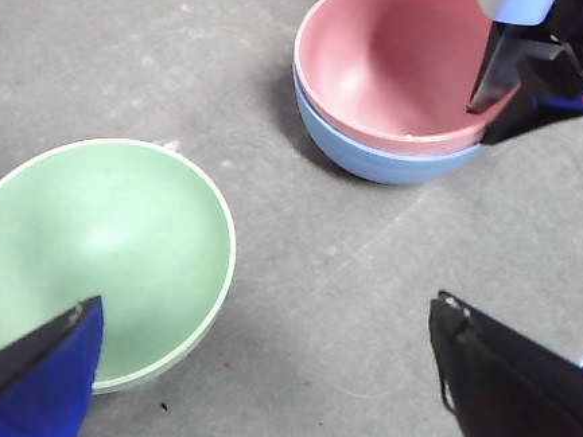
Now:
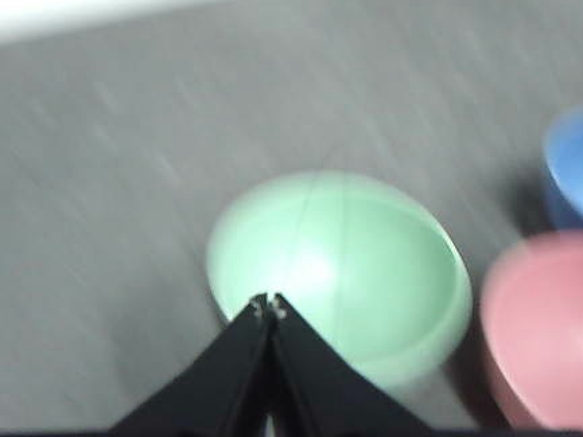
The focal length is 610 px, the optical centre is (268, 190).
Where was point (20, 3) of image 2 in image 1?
out of view
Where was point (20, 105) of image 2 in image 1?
out of view
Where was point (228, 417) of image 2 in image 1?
on the gripper
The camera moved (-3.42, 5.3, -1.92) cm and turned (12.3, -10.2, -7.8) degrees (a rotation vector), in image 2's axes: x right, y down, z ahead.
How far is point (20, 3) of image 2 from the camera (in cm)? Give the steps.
Match in image 1: out of view, so can't triangulate
Depth ≈ 68.1 cm
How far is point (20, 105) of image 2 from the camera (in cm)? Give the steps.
Match in image 1: out of view, so can't triangulate
Depth ≈ 57.9 cm
